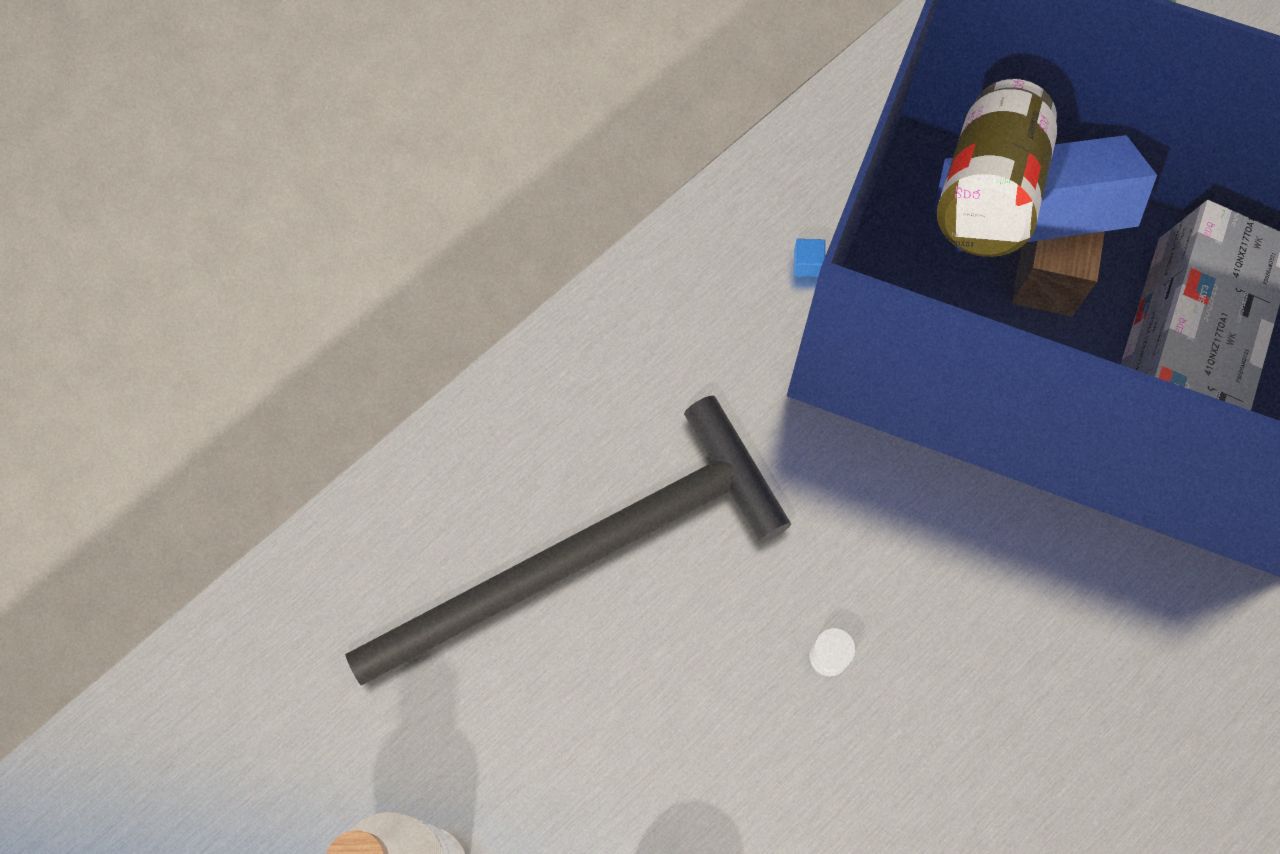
Which is nearest the camera out of the block at pixel (809, 257) and the jar at pixel (999, 169)?
Answer: the jar
the camera and the cylinder at pixel (832, 652) less than 200 centimeters apart? Reply YES or NO.
Answer: YES
how far is the cylinder at pixel (832, 652) from the hammer at pixel (592, 544) in real life
Answer: 18.1 centimeters
depth check: the point at (961, 183) vs the point at (848, 409), which is farther
Answer: the point at (848, 409)
How far away does the point at (375, 360) sit from the point where this was shot?
Answer: 177.4 centimeters
From where this photo was taken, how far away is the point at (480, 527)?
Answer: 100.2 centimeters
The hammer at pixel (592, 544) is how far from the camera?
Answer: 97.1 centimeters
